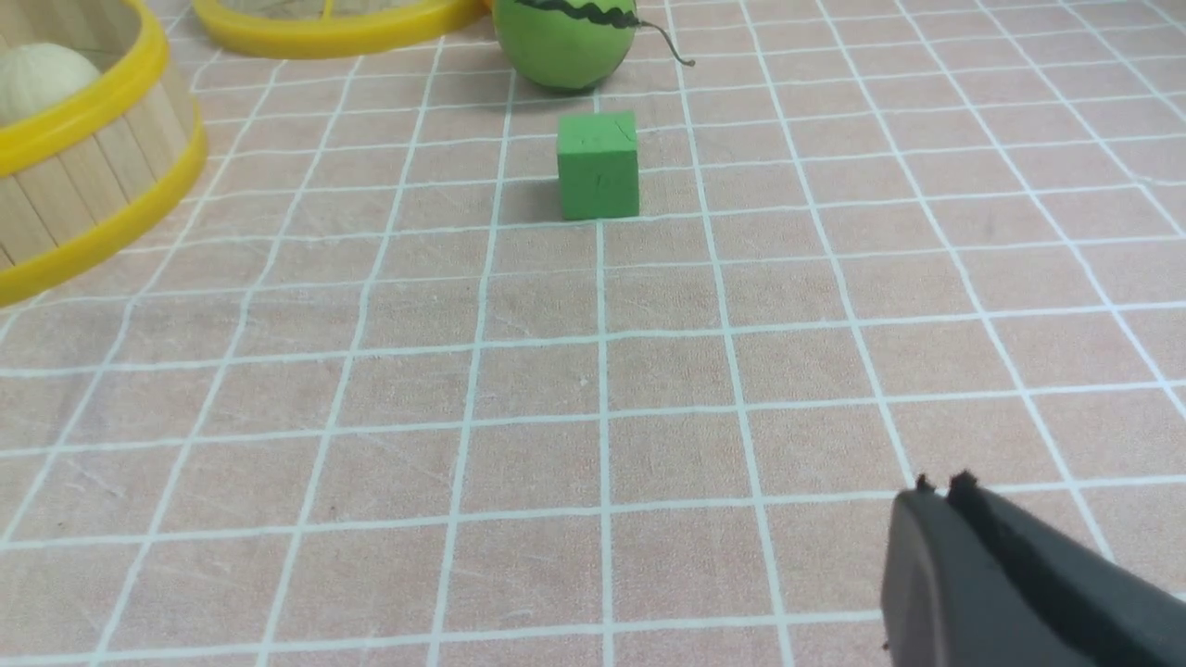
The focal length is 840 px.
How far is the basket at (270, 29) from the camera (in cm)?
53.4
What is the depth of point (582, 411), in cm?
29.8
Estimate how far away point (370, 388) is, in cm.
31.2
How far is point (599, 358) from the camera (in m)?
0.317
